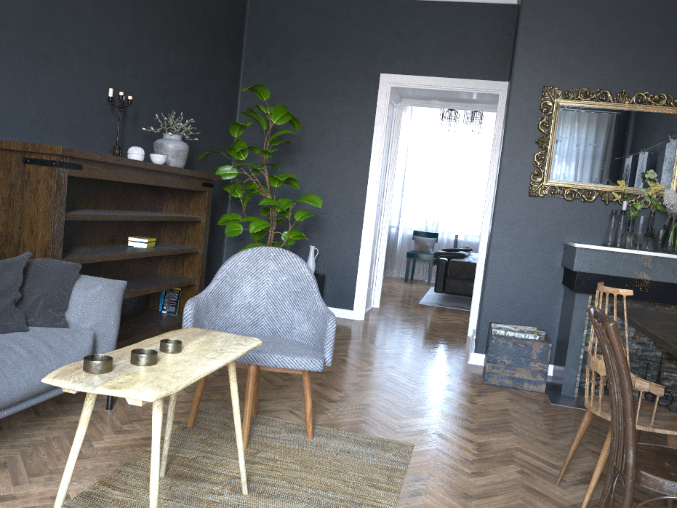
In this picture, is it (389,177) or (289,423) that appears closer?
(289,423)

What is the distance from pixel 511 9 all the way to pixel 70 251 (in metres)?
4.20

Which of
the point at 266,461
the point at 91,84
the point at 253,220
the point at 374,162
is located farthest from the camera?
the point at 374,162

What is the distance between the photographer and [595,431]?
341 centimetres

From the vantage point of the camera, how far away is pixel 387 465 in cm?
263

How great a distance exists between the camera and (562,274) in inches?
180

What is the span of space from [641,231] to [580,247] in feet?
1.92

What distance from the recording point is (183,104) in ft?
17.0

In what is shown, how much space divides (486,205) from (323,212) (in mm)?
1509

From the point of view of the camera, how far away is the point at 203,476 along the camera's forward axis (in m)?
2.34

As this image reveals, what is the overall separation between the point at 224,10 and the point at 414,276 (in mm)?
5838

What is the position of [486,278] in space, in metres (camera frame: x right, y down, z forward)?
(1.08, 0.18, 4.70)

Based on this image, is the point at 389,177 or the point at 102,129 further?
the point at 389,177

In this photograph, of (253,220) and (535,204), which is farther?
(253,220)

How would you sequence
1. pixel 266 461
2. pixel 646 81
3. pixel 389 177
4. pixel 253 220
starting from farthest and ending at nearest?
pixel 389 177 → pixel 253 220 → pixel 646 81 → pixel 266 461

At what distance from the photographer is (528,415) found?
11.7 feet

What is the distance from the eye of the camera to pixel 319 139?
6087 mm

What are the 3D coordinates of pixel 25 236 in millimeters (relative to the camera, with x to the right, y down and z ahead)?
(-1531, -83, 3148)

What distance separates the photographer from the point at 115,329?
9.37 feet

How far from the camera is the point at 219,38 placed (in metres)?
5.68

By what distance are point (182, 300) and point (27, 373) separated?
2.69 metres

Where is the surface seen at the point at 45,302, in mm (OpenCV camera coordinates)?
(-1193, 197, 2617)

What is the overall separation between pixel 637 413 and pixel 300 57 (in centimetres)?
471
